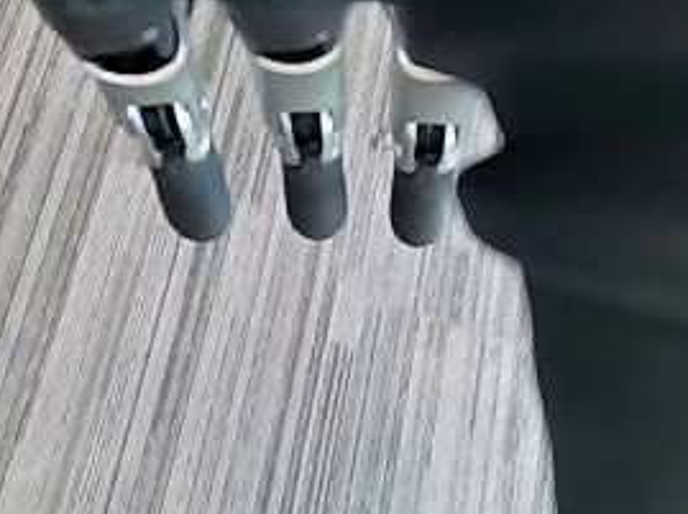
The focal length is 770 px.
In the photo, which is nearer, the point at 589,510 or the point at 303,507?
the point at 589,510

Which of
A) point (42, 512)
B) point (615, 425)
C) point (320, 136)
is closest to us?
point (615, 425)

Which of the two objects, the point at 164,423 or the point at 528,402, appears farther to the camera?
the point at 528,402

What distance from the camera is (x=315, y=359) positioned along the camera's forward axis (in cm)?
67.4

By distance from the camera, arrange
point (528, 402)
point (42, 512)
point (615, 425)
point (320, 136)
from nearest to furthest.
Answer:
point (615, 425) → point (320, 136) → point (42, 512) → point (528, 402)

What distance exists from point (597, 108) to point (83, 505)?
1.912 ft

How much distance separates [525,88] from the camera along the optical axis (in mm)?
65

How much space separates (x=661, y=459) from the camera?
0.223ft

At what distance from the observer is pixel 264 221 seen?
68.2 centimetres

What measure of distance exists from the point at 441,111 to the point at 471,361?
61.1 cm

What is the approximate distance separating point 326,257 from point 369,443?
17.1cm

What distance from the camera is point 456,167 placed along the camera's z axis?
0.544ft

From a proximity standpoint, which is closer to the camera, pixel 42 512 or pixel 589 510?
pixel 589 510

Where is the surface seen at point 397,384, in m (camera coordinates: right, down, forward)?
(0.050, 0.118, 0.701)

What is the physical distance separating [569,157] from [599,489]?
33 mm

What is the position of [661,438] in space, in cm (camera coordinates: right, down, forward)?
(2.8, 1.6, 6.7)

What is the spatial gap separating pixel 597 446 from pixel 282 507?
0.595 metres

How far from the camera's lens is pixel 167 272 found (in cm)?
63.6

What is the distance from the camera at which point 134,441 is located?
0.595 metres

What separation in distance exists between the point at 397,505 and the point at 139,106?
0.596m

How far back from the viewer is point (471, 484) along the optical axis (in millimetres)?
709

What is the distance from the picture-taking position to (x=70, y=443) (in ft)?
1.888

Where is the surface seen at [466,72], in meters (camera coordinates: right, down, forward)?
(0.011, -0.016, 0.070)
